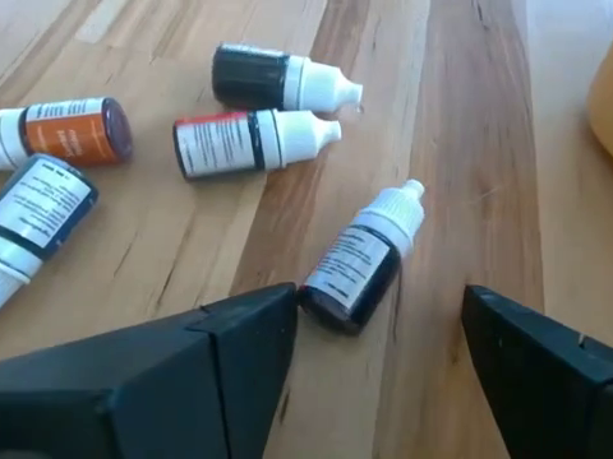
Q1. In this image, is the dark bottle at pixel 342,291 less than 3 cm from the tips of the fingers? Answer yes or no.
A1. Yes

